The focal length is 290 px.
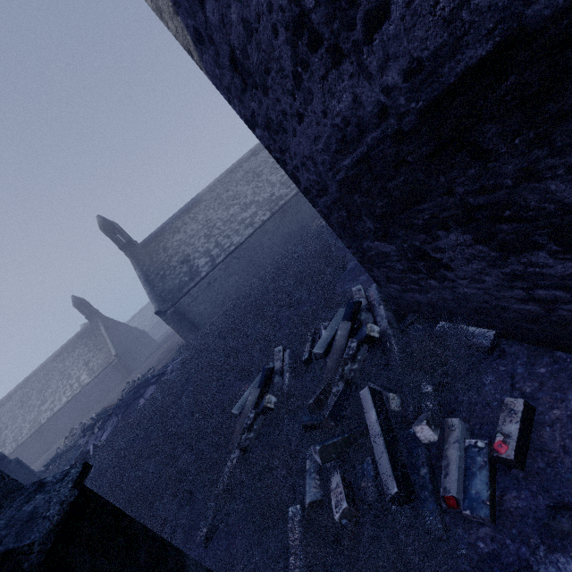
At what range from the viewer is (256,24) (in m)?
2.35

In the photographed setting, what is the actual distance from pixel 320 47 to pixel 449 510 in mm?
3507

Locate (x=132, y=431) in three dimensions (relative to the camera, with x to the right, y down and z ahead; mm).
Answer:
(-5422, 5138, 10117)

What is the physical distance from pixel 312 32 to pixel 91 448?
1659cm

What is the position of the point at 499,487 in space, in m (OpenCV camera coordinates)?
(1.57, 1.48, 2.10)

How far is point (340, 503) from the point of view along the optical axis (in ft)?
7.70

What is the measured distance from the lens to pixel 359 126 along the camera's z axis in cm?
230

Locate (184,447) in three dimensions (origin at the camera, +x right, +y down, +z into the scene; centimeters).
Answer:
(-214, 340, 602)

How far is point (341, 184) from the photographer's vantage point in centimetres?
314

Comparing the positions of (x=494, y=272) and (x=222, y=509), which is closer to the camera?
(x=494, y=272)

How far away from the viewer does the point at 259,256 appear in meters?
23.1

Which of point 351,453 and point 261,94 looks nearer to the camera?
point 351,453

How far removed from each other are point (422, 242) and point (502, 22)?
1.77 meters

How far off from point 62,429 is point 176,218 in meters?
30.6

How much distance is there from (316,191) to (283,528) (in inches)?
147

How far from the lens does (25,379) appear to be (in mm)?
39438

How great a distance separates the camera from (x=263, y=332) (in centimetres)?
821

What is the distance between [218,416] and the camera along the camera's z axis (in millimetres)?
5613

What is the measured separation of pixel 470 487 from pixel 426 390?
997 mm

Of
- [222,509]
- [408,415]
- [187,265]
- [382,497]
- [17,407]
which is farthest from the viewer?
[17,407]

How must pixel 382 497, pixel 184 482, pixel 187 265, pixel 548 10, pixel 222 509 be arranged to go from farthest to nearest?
pixel 187 265, pixel 184 482, pixel 222 509, pixel 382 497, pixel 548 10

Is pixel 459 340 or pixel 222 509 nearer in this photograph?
pixel 459 340

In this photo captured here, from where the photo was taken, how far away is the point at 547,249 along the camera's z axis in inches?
74.6
